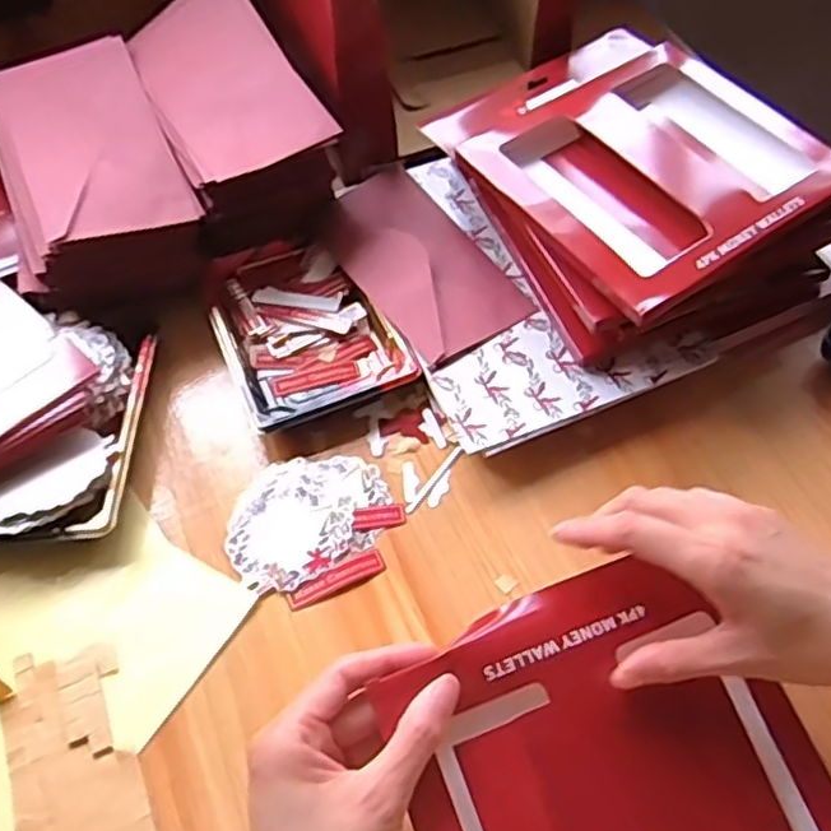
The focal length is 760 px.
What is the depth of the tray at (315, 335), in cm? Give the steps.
Endpoints: (241, 392), (399, 335)
Physical size ≈ 11.8 cm
Size in the image = sqrt((399 - 241)^2 + (392 - 335)^2) = 168 px
Distance from the camera = focal length * physical size / size in the image = 760 * 11.8 / 168 = 53.4 cm
